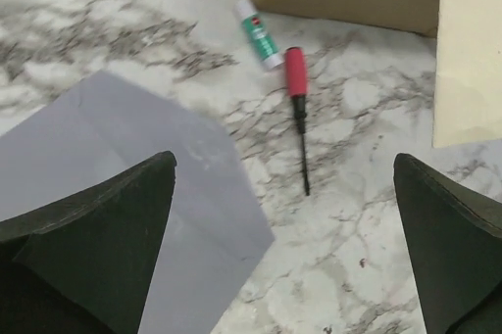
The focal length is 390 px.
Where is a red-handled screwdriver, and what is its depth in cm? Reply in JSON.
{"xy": [294, 59], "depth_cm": 42.8}
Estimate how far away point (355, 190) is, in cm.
44.8
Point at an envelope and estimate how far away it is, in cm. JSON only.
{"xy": [107, 123], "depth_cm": 31.7}
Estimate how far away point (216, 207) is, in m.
0.347
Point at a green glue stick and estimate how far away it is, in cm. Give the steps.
Location: (264, 45)
Edge pixels: (239, 0), (276, 67)
Size in pixels = √((276 − 239)² + (67 − 0)²) = 77 px
Real size ≈ 8.4 cm
Distance from the camera = focal length × real size / size in pixels = 390 × 8.4 / 77 = 42.5 cm
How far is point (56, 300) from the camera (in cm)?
7.7
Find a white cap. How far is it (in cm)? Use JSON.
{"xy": [244, 8], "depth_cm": 41.8}
